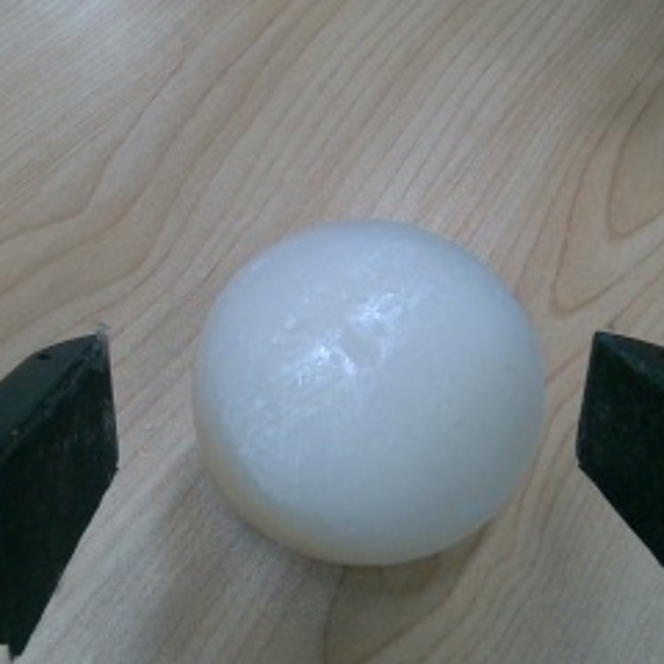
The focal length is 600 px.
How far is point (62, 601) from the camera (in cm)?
12.4
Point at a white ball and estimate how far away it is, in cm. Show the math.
Location: (369, 388)
Edge pixels: (195, 392), (543, 392)
Span in the image = 543 − 195 = 348 px
Physical span ≈ 6.2 cm
Depth = focal length × physical span / span in the image = 600 × 6.2 / 348 = 10.7 cm
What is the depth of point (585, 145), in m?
0.167
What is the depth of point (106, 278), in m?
0.154
